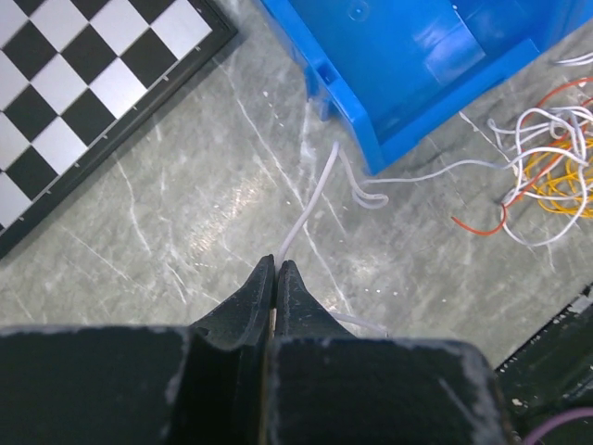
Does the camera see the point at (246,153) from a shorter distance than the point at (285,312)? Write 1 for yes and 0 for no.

0

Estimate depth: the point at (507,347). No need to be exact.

13 inches

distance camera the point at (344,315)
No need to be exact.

13 inches

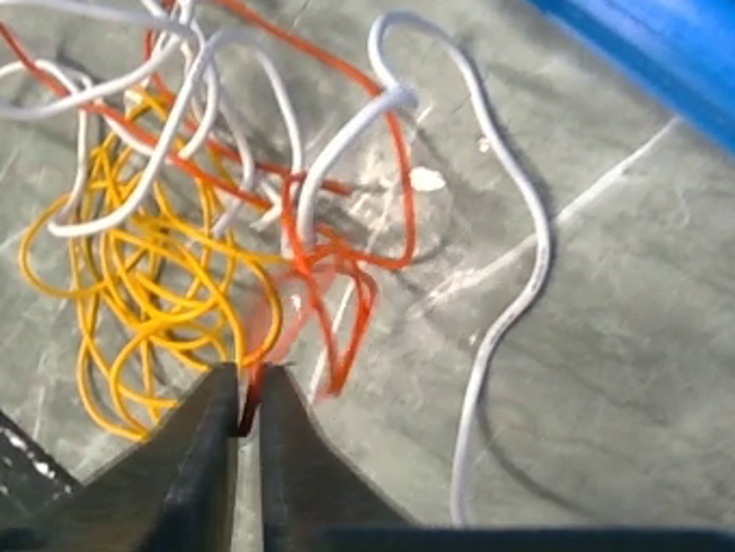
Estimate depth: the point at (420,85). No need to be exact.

8 inches

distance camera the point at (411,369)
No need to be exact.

8 inches

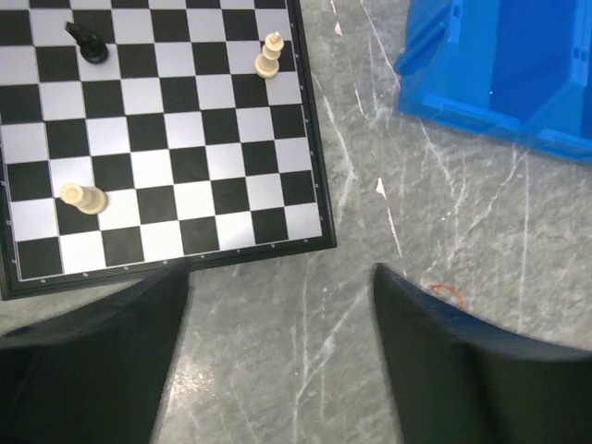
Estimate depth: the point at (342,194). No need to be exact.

16 inches

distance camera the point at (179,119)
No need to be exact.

14 inches

